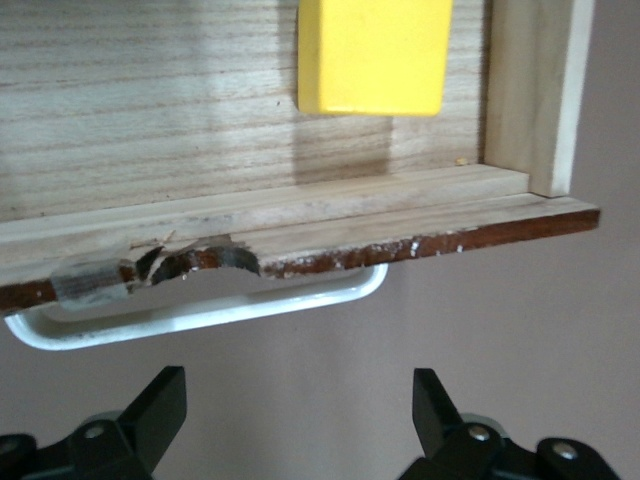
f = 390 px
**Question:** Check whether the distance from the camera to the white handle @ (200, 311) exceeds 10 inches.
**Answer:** no

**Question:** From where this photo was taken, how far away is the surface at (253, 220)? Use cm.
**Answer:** 16

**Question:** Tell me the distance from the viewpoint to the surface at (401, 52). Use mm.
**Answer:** 140

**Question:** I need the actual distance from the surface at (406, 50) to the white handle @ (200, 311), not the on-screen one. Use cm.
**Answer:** 14

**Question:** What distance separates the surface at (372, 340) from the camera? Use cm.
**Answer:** 37

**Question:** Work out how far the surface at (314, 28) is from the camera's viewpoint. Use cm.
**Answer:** 14

